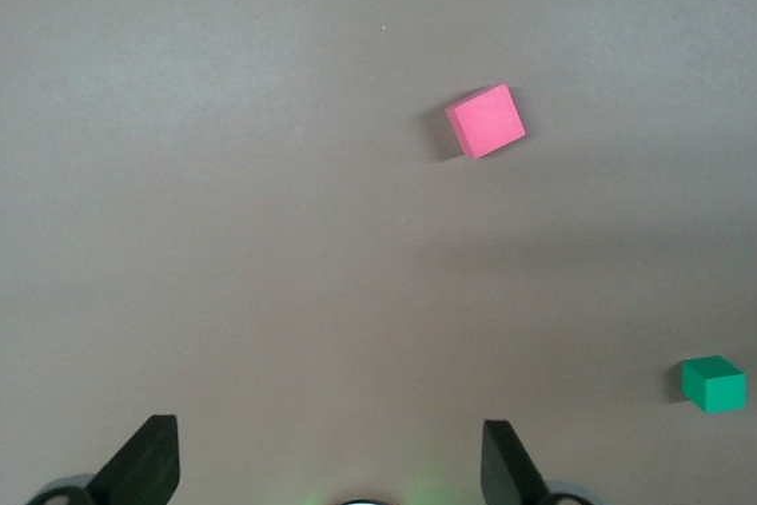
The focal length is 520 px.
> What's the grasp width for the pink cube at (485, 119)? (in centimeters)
My estimate is 6.6 centimeters.
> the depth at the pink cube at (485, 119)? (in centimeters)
The pink cube at (485, 119) sits about 54.4 centimeters away.
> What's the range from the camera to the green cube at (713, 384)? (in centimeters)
The camera is 63.8 centimeters from the green cube at (713, 384).
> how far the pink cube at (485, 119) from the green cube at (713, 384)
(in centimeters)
Looks like 44.2 centimeters.
